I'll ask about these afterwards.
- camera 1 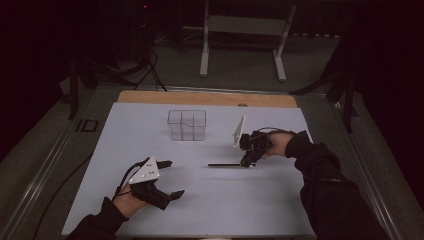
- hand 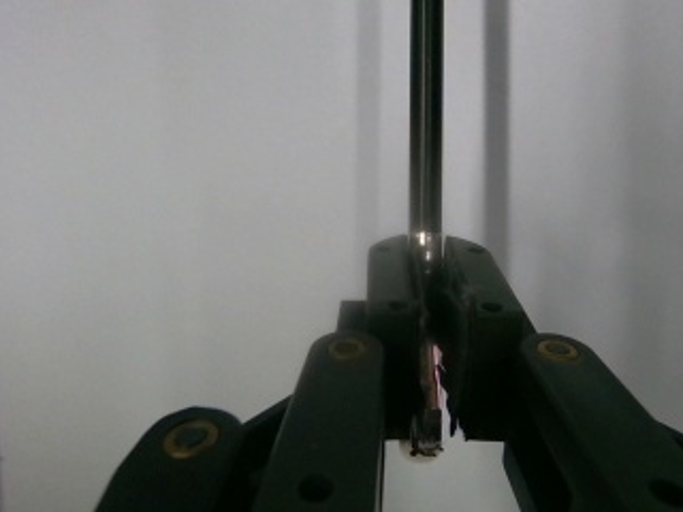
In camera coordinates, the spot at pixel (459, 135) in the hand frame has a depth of 15 cm.
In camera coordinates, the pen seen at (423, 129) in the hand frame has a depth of 9 cm.
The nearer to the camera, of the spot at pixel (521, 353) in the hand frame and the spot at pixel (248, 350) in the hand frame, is the spot at pixel (521, 353) in the hand frame.
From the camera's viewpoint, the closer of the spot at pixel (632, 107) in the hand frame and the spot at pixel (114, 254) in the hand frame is the spot at pixel (632, 107) in the hand frame.
